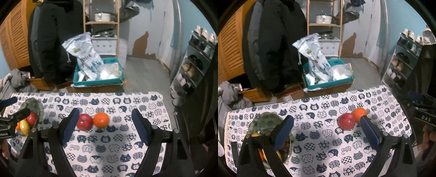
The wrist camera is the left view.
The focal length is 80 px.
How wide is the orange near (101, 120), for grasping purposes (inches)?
2.5
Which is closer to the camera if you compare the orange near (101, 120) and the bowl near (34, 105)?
orange
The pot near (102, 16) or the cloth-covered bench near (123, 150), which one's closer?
cloth-covered bench
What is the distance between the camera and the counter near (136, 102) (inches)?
15.4
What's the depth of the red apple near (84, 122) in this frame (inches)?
11.2
